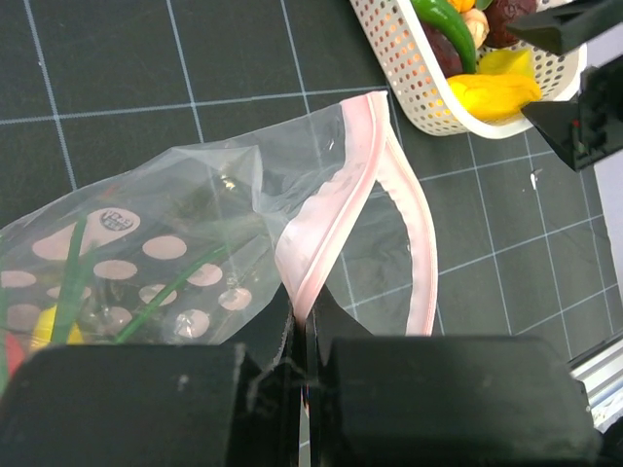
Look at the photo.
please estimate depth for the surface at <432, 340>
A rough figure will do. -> The camera depth at the surface at <432, 340> is 3cm.
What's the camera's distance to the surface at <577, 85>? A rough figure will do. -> The camera's distance to the surface at <577, 85> comes out to 41cm.
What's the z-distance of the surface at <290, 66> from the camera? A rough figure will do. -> Along the camera's viewing axis, the surface at <290, 66> is 37cm out.
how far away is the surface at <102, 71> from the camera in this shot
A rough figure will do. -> The image puts the surface at <102, 71> at a depth of 30cm.
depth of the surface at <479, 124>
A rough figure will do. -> The distance from the camera to the surface at <479, 124> is 35cm.
